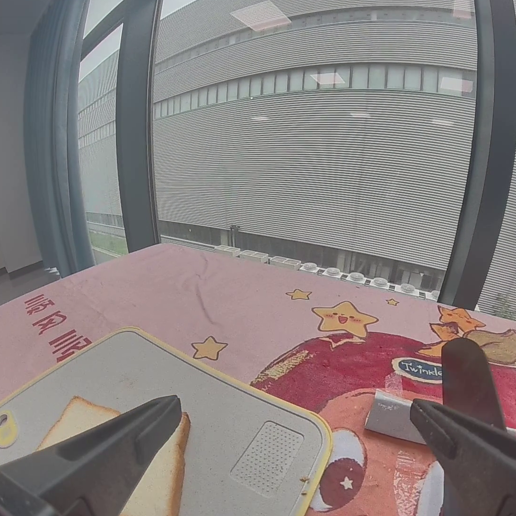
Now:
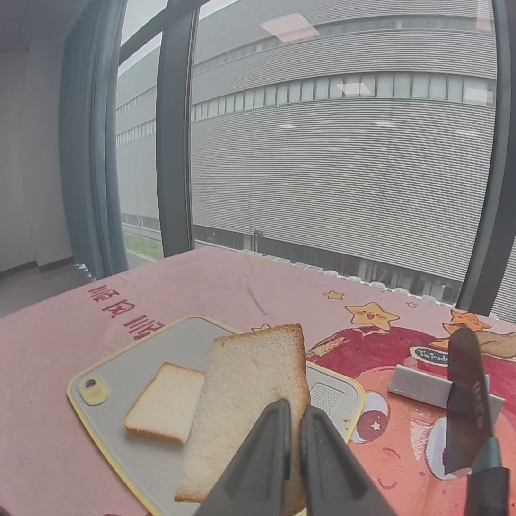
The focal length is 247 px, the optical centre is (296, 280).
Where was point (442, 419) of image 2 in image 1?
[438, 463]
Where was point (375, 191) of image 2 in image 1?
[349, 181]
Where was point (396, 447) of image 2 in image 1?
[375, 513]
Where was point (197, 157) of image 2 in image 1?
[162, 151]
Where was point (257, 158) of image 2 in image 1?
[223, 149]
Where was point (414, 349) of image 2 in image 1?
[397, 362]
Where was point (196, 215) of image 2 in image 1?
[166, 211]
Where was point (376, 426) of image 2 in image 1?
[347, 483]
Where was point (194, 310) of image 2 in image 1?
[128, 322]
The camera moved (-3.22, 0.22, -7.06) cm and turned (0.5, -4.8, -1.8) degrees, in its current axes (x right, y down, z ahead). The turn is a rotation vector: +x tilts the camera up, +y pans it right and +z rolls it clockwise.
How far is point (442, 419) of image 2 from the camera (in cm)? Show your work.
In image 1: (438, 463)
Lens distortion: too large to triangulate
Estimated depth ≈ 19.8 cm
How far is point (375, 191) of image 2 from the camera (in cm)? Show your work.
In image 1: (349, 181)
Lens distortion: too large to triangulate
Estimated depth ≈ 82.1 cm
